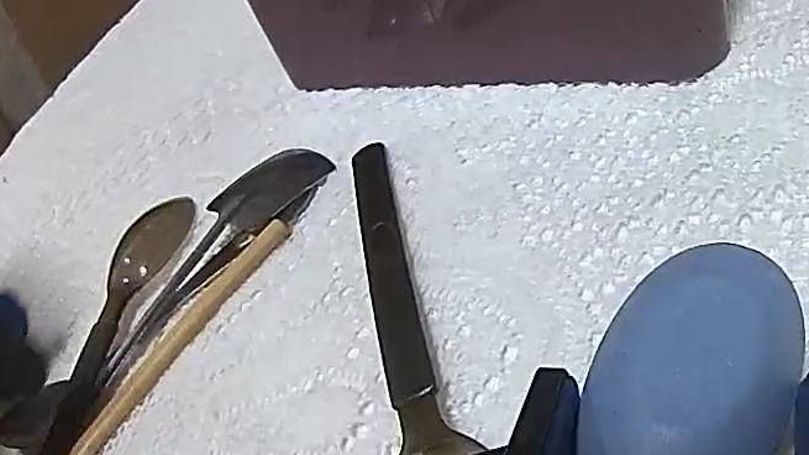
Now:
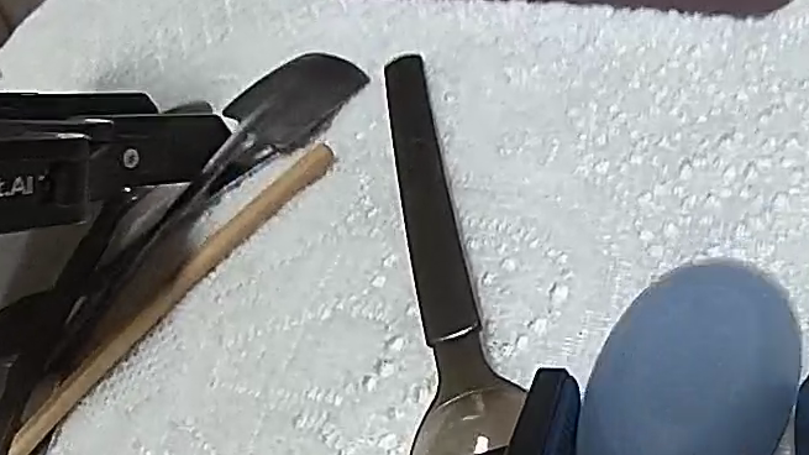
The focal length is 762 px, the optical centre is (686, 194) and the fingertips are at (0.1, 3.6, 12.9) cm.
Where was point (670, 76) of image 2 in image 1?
[608, 145]
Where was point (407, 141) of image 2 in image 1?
[372, 224]
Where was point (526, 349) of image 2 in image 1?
[483, 405]
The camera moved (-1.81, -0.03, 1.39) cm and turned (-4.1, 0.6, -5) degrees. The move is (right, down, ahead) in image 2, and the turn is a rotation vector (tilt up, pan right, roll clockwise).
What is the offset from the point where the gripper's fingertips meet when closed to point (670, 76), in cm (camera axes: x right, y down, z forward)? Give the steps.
Same point in image 1: (608, 145)
Lens distortion: small
Corrected for the turn = (608, 145) rotated by (4.1, -0.6, 5) degrees = (606, 83)
Parallax in x = 606 − 670 = -64 px
Pixels from centre = 606 − 686 = -80 px
Depth = (focal length × move right − pixels from centre × move ahead) / parallax = (762 × (-1.81) − (-80) × 1.39) / (-64) = (-1379.22 − (-111.2)) / (-64) = -1268.02 / (-64) = 19.8 cm
Right of the camera = (x − centre x) × depth / focal length = (670 − 686) × 19.8 / 762 = -0.4 cm
Down from the camera = (y − centre y) × depth / focal length = (76 − 194) × 19.8 / 762 = -3.1 cm
From the fingertips = (right, down, depth) − fingertips = (-0.4, -3.1, 19.8) − (0.1, 3.6, 12.9) = (-0.5, -6.7, 6.9) cm
Between the fingers? no
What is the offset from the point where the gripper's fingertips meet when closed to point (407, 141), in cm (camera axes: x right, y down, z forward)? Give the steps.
Same point in image 1: (372, 224)
Lens distortion: too large to triangulate
Depth by eye ≈ 18.7 cm
Right of the camera ≈ -7.2 cm
Down from the camera ≈ -1.4 cm
From the fingertips = (right, down, depth) − fingertips = (-7.2, -1.4, 18.7) − (0.1, 3.6, 12.9) = (-7.3, -5.0, 5.8) cm
Between the fingers? no
